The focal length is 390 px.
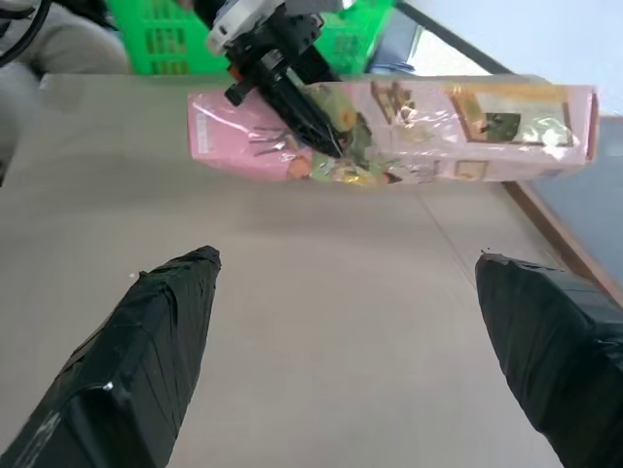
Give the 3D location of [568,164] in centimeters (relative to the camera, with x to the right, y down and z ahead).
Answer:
(20.9, -5.6, 30.4)

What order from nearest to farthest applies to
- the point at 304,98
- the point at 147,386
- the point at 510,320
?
the point at 147,386, the point at 510,320, the point at 304,98

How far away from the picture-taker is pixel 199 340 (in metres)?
0.087

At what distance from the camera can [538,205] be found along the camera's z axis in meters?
0.383

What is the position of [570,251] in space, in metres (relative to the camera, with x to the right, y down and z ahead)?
(0.240, 0.015, 0.347)

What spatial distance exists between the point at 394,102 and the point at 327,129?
0.187ft

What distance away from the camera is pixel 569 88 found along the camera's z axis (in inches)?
11.71

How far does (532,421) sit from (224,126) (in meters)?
0.279

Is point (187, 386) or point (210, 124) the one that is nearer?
point (187, 386)

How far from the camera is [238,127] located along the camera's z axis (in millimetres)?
302

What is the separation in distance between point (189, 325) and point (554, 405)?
0.071 metres

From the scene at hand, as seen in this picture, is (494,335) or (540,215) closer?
(494,335)

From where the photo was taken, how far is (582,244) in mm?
351

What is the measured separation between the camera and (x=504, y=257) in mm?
93

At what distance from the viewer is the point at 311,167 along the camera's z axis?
31.5 centimetres

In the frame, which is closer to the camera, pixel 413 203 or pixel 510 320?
pixel 510 320

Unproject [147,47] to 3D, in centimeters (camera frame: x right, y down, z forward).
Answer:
(-20.3, -23.8, 48.7)

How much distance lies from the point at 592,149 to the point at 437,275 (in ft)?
0.517

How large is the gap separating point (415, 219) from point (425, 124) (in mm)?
93

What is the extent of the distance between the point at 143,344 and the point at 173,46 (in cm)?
52.2

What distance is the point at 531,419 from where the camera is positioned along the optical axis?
76 millimetres

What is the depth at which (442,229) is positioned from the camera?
354 millimetres

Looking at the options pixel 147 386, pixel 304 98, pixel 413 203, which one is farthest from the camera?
pixel 413 203
